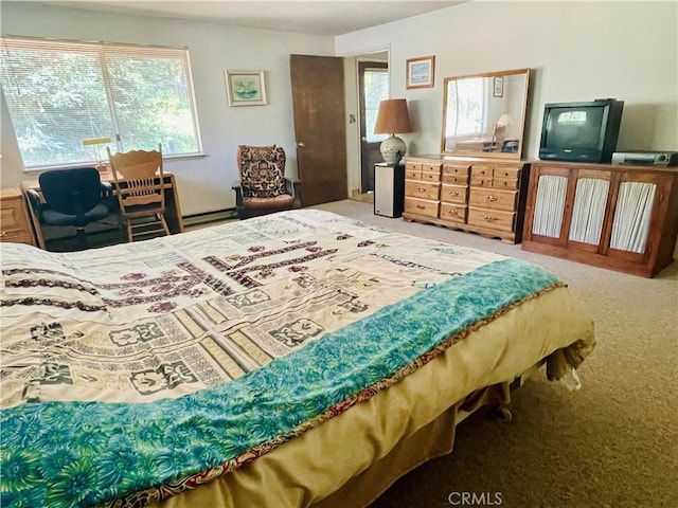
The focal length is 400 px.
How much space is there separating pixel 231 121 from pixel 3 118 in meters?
2.25

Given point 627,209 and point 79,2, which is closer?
point 627,209

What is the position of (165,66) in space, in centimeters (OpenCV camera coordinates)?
(-197, -214, 451)

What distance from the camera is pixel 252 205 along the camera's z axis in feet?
14.2

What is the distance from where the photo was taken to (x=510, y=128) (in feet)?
13.2

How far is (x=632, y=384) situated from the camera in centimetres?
186

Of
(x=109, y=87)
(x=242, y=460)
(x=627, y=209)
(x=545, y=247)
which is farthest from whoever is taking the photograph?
(x=109, y=87)

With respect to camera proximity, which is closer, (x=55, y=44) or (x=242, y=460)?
(x=242, y=460)

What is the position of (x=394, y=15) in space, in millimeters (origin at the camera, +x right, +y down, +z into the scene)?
(640, -2749, 4555)

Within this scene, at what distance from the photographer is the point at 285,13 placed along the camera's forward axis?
14.1ft

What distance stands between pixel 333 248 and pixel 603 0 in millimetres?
3298

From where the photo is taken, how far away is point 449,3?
13.6ft

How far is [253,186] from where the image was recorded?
4711mm

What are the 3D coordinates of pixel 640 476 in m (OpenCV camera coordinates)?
(1.06, 0.78, 1.39)

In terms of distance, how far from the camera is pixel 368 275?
156cm

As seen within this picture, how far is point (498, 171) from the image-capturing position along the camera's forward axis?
381 centimetres

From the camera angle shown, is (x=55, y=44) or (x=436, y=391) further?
(x=55, y=44)

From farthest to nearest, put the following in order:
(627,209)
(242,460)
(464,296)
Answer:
(627,209), (464,296), (242,460)

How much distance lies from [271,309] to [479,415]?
1037mm

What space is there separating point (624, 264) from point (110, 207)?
181 inches

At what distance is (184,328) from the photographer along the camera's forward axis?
1247mm

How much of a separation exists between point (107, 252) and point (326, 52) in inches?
189

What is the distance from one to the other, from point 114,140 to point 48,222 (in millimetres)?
1299
